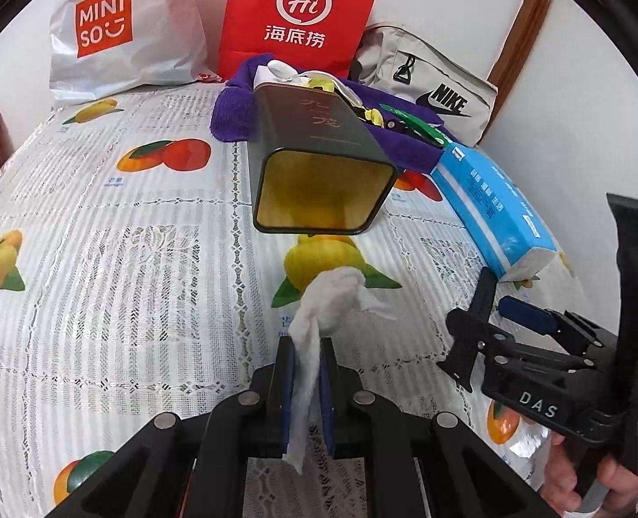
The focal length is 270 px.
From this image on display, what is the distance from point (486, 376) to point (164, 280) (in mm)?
172

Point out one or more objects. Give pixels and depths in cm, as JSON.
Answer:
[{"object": "dark tin", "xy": [320, 165], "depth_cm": 13.8}, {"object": "tablecloth", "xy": [110, 280], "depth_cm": 11.4}, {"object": "crumpled white tissue", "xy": [329, 299], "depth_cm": 11.8}]

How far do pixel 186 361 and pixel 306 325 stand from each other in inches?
2.29

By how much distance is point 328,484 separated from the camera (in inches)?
3.49

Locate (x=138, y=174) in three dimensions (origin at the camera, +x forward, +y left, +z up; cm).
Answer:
(16.8, 13.8, 6.8)

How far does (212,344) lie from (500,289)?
24.5cm

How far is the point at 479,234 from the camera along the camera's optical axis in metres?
0.24

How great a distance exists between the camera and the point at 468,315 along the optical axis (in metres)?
0.16

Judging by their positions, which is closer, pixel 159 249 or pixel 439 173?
pixel 159 249

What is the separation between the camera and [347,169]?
0.14 meters

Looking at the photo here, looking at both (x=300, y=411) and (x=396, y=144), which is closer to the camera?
(x=300, y=411)

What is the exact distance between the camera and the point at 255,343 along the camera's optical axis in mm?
122

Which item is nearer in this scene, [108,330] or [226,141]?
[108,330]

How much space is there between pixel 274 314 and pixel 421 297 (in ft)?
0.33

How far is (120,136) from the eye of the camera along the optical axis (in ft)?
0.63

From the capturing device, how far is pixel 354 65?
0.41m

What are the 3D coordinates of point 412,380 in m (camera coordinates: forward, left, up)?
(0.133, -0.053, -0.067)

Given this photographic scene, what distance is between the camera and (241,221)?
16.9 centimetres
